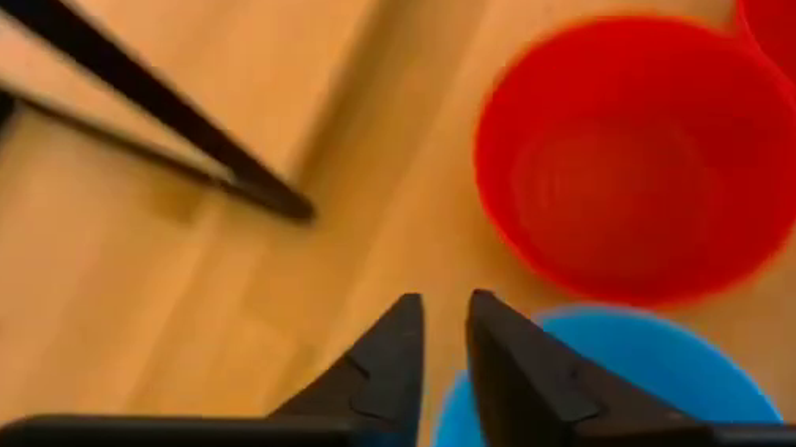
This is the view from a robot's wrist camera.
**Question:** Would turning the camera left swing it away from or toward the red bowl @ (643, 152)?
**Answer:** away from

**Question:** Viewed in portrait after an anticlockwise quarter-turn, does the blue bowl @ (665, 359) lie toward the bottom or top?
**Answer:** top

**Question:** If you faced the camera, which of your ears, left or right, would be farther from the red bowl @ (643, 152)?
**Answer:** right

